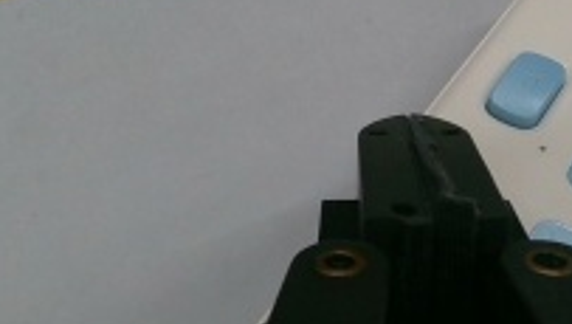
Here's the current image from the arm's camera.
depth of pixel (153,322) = 14.2 cm
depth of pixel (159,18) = 20.2 cm
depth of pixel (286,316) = 6.4 cm
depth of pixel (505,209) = 7.7 cm
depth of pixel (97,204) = 16.4 cm
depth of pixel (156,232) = 15.5 cm
